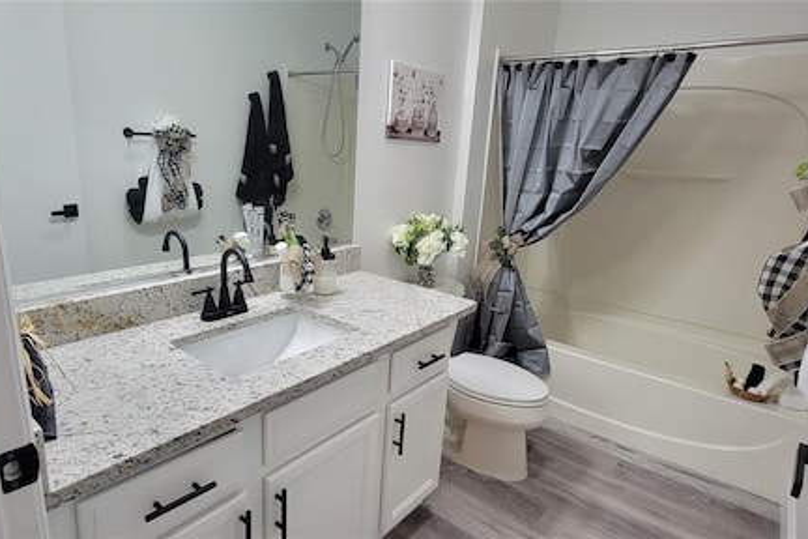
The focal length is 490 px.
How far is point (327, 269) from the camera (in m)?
1.660
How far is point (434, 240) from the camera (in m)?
2.092
